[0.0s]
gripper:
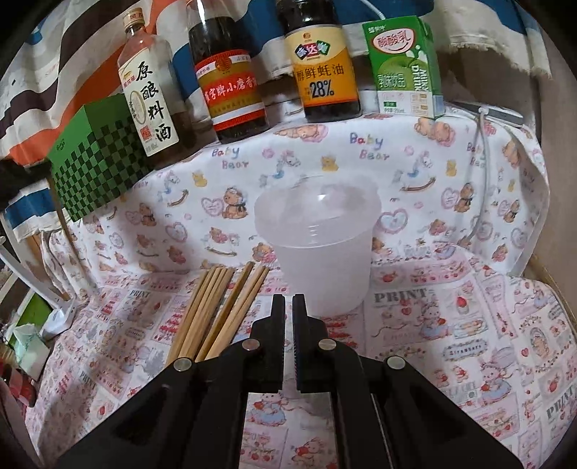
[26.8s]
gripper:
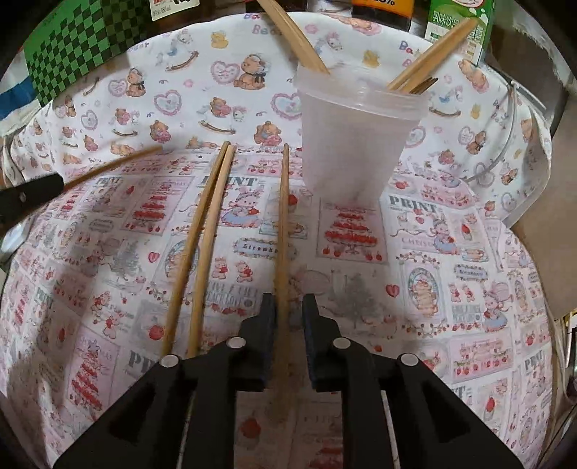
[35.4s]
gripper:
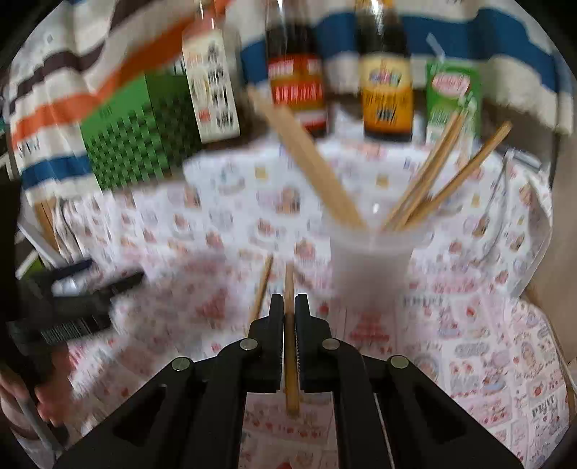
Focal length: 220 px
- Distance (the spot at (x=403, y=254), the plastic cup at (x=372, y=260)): 27 mm.
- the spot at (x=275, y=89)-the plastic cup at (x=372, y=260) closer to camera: The plastic cup at (x=372, y=260).
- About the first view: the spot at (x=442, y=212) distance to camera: 208 mm.
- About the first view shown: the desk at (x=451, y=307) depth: 160 mm.
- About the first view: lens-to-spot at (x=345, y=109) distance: 179 mm.
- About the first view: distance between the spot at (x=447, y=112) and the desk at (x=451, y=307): 201 mm.
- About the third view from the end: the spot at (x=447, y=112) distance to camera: 160 mm.
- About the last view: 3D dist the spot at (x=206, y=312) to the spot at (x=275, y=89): 266 mm.
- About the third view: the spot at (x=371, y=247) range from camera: 157 mm.
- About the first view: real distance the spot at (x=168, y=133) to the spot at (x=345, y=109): 202 mm.
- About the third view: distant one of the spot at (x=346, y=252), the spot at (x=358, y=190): The spot at (x=358, y=190).
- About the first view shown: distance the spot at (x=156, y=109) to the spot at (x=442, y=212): 356 mm.
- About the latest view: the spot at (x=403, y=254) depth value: 161 mm.
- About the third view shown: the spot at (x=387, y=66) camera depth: 149 mm.
